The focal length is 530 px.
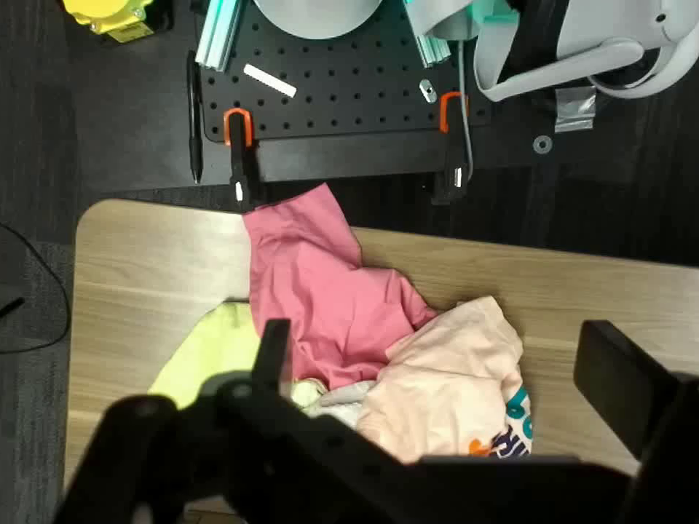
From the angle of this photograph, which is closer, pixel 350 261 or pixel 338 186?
pixel 350 261

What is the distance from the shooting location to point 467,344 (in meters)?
0.589

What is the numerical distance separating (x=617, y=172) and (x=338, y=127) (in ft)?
3.242

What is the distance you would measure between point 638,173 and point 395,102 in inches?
38.65

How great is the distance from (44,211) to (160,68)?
1015 mm

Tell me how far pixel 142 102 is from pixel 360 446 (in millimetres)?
580

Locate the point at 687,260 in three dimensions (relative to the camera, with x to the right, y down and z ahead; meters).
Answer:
(0.825, -0.003, 1.327)

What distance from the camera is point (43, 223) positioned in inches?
54.85

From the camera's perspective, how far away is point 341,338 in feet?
2.043

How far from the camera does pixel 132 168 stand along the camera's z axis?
59.1 cm

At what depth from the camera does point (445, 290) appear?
0.646 m

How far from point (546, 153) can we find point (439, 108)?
12.7cm

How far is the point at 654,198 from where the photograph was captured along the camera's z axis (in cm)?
130.9

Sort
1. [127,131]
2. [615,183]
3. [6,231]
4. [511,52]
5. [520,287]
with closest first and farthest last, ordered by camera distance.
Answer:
[511,52]
[127,131]
[520,287]
[615,183]
[6,231]

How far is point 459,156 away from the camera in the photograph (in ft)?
1.781

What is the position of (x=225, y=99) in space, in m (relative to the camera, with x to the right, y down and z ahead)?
(-0.133, -0.174, 0.567)

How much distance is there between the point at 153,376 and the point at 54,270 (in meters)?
0.933

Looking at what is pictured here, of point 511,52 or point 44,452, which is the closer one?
point 511,52

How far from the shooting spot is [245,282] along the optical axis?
2.127ft

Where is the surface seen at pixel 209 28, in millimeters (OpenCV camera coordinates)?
(-141, -235, 534)

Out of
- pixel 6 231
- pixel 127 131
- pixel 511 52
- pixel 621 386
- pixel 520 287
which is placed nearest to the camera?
pixel 621 386

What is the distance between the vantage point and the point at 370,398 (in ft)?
1.966
